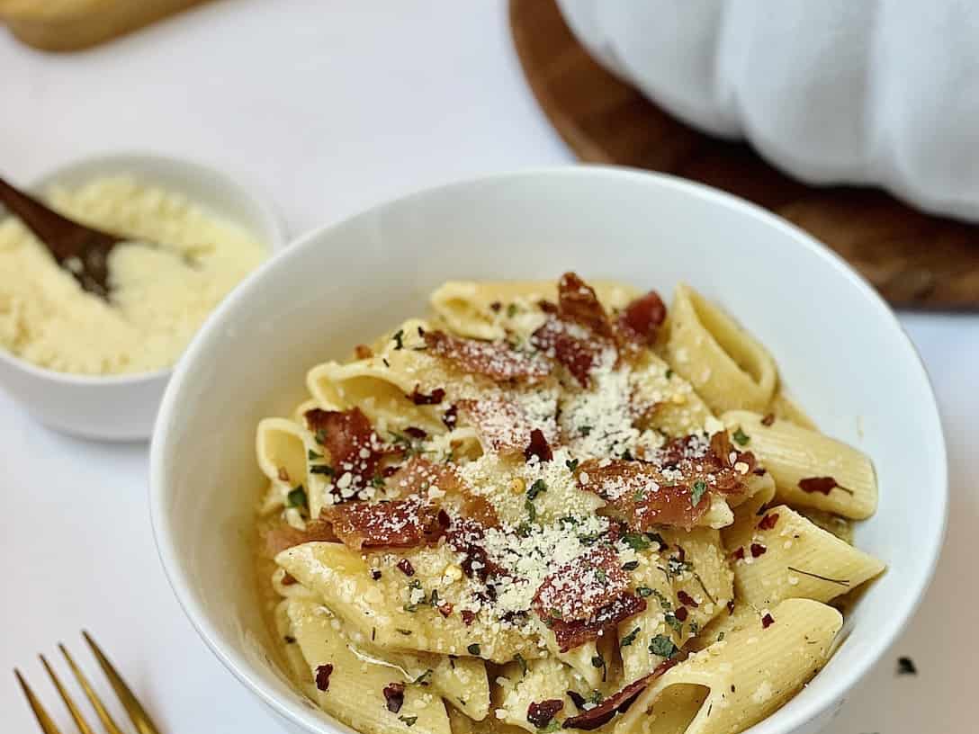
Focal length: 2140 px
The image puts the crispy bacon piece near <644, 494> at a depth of 0.438 meters.
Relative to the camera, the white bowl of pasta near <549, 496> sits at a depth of 0.439 meters.
